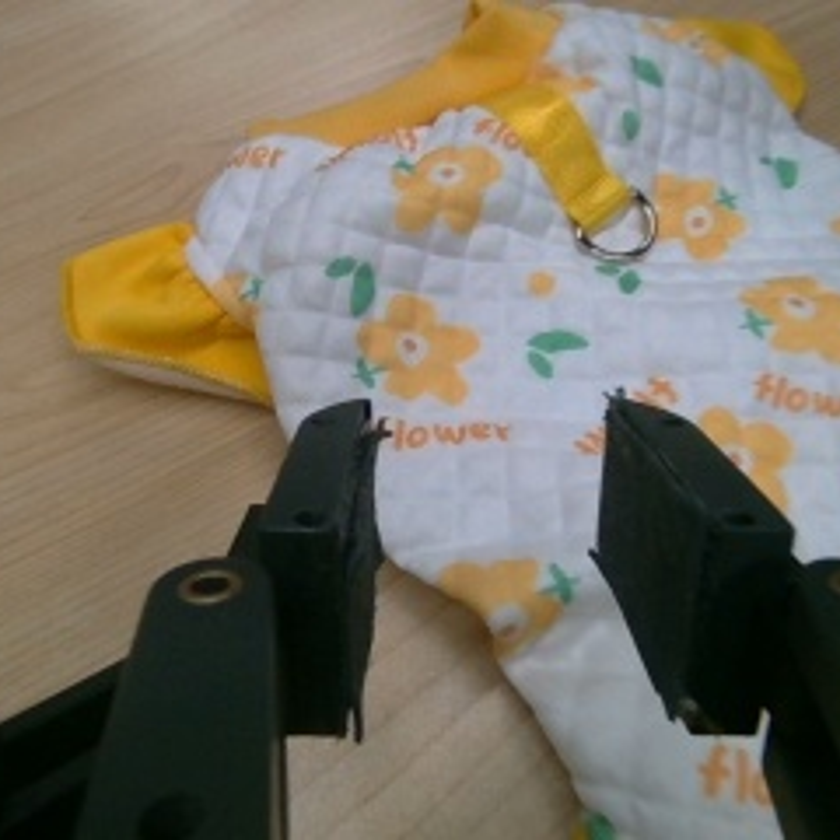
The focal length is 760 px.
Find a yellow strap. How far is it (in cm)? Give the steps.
Pixel: (537, 110)
Endpoints: (515, 88), (614, 215)
Size in pixels = √((614 − 515)² + (215 − 88)²) = 161 px
Physical size ≈ 4.4 cm
Distance from the camera = focal length × physical size / size in pixels = 760 × 4.4 / 161 = 20.8 cm
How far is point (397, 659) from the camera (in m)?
0.155
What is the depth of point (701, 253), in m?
0.207
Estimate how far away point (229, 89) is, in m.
0.261
